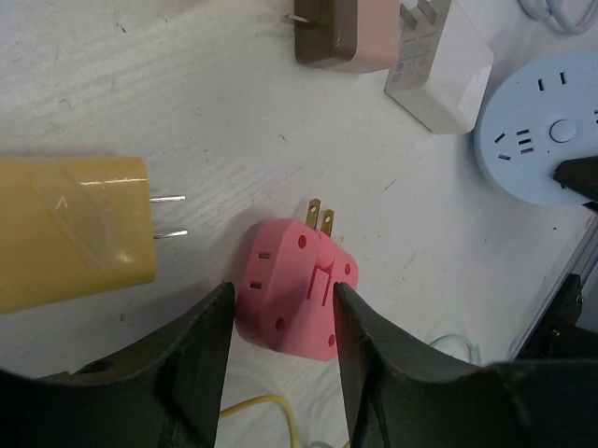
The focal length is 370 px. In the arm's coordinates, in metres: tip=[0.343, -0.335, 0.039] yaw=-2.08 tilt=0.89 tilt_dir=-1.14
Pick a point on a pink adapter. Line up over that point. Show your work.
Pink adapter: at (283, 308)
Where the gripper would land: (281, 285)
Error right in the image ≈ 0.001 m
Error up in the image ≈ -0.010 m
Image right, in the arm's axes = (cos(yaw), sin(yaw)) = (cos(-2.08), sin(-2.08)) = (-0.487, -0.873)
Image up, in the arm's axes = (-sin(yaw), cos(yaw)) = (0.873, -0.487)
Move = error right × image right + error up × image up = 0.001 × (-0.487, -0.873) + (-0.010) × (0.873, -0.487) = (-0.009, 0.004) m
Goal = tip + move = (0.343, -0.335) + (-0.009, 0.004) = (0.334, -0.331) m
Length of the move = √((-0.009)² + 0.004²) = 0.010 m
Lined up before moving (within 0.02 m)? 0.010 < 0.02, so yes
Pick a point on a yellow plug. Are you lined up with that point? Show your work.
Yellow plug: at (78, 235)
Where the gripper would land: (281, 285)
Error right in the image ≈ -0.070 m
Error up in the image ≈ 0.029 m
Image right, in the arm's axes = (cos(yaw), sin(yaw)) = (cos(-2.08), sin(-2.08)) = (-0.487, -0.873)
Image up, in the arm's axes = (-sin(yaw), cos(yaw)) = (0.873, -0.487)
Move = error right × image right + error up × image up = -0.070 × (-0.487, -0.873) + 0.029 × (0.873, -0.487) = (0.059, 0.047) m
Goal = tip + move = (0.343, -0.335) + (0.059, 0.047) = (0.402, -0.288) m
Length of the move = √(0.059² + 0.047²) = 0.075 m
Lined up (within 0.02 m)? 0.075 ≥ 0.02, so no
